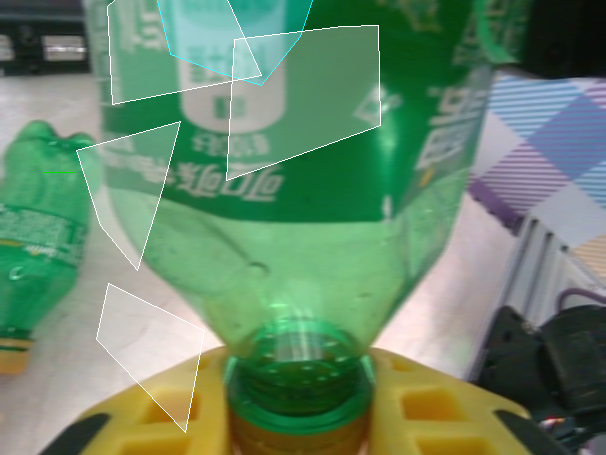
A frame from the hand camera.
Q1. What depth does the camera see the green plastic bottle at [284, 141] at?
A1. 2.0in

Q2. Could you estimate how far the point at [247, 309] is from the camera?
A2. 2.4in

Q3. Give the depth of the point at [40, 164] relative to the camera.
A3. 9.5in

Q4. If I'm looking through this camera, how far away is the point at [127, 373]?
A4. 10.0in

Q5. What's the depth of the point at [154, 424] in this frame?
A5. 2.3in

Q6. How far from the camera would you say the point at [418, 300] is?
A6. 15.6in

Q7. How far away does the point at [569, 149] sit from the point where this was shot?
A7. 20.0in

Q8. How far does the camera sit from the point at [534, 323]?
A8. 17.7in

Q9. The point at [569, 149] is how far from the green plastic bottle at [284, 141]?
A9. 23.7in

